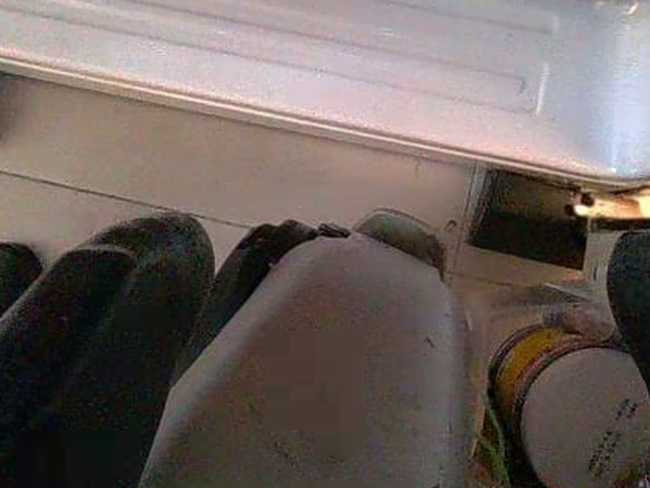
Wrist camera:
Question: Compute the depth of the spot at (x=614, y=256) in camera coordinates.
1: 10.1 cm 2: 14.8 cm 3: 6.9 cm 4: 21.5 cm
Answer: 1: 10.1 cm

Question: Tell me the distance from the viewpoint to the spot at (x=382, y=3).
1: 40.4 cm 2: 23.0 cm
Answer: 1: 40.4 cm

Question: Tell me which of the spot at (x=641, y=273) and the spot at (x=61, y=167) sits nearer to the lens.
1: the spot at (x=61, y=167) 2: the spot at (x=641, y=273)
Answer: 2: the spot at (x=641, y=273)

Question: What's the straight distance from the spot at (x=614, y=256) over to the spot at (x=382, y=3)?
1: 34.3 cm 2: 16.2 cm
Answer: 1: 34.3 cm

